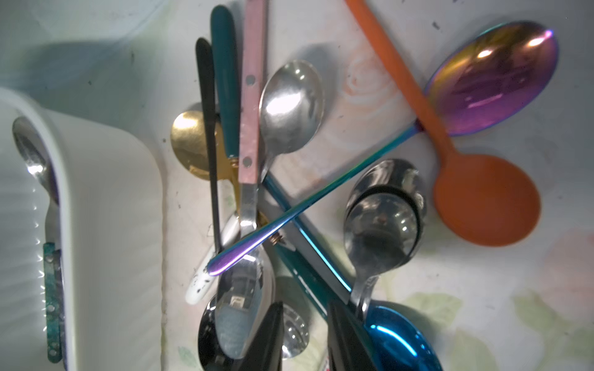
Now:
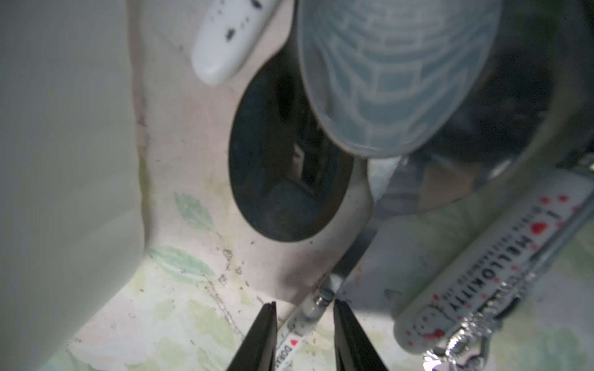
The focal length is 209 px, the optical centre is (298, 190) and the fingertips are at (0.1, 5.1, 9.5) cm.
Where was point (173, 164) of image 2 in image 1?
[177, 332]
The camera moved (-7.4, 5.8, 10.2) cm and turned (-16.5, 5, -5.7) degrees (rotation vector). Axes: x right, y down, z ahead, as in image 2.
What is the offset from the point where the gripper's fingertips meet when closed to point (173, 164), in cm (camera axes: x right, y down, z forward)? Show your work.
Same point in image 1: (177, 332)
Lens distortion: small, but non-square pixels can throw off triangulation
Depth ~ 8.7 cm
Right of the camera = (x - centre x) * depth / focal length = (173 - 298) * 8.7 / 209 = -5.2 cm
Down from the camera = (y - centre y) * depth / focal length = (164 - 190) * 8.7 / 209 = -1.1 cm
From the fingertips = (right, down, depth) - fingertips = (-5.2, -1.1, 8.7) - (0.1, 5.1, 9.5) = (-5.3, -6.2, -0.8) cm
Would closing now pinch that exact spot? no
